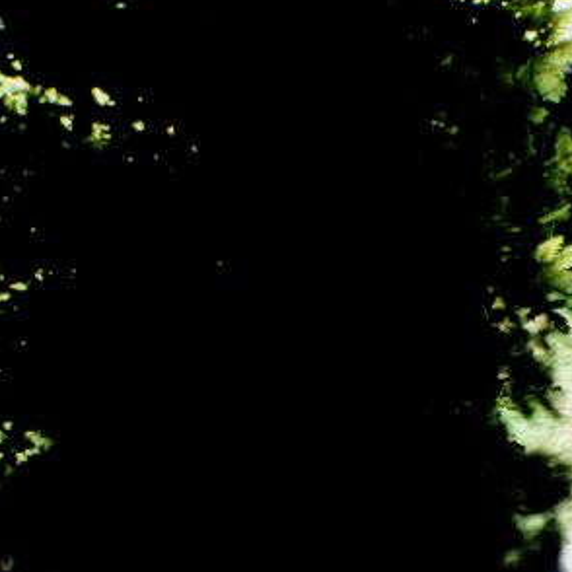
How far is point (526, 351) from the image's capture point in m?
5.47

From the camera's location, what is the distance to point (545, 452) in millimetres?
4631

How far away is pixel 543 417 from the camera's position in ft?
16.1

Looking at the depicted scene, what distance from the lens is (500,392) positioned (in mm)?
5036

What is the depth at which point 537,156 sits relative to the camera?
14.6 ft

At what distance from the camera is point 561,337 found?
5550 mm

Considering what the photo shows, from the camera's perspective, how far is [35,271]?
4.33 m

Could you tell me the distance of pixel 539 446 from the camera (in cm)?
468

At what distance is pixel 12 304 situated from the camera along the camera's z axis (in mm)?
4537
